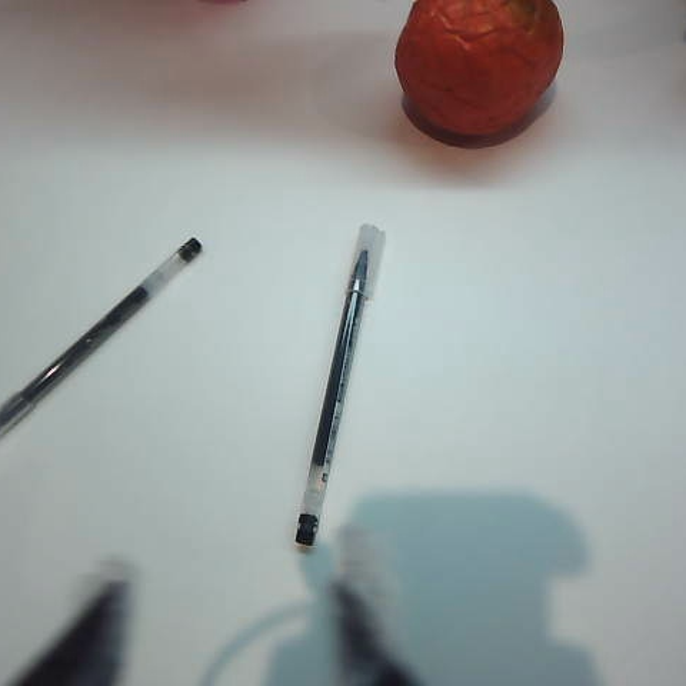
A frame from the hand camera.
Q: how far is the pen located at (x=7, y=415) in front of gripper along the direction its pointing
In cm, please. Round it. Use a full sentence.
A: The fingertips would draw even with the pen located at (x=7, y=415) after a forward move of 18 cm.
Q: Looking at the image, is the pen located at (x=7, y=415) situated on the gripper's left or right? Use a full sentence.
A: With respect to the fingers, the pen located at (x=7, y=415) is located on the left.
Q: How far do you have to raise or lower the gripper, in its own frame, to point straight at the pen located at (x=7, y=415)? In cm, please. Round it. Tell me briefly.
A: Move 11 cm down.
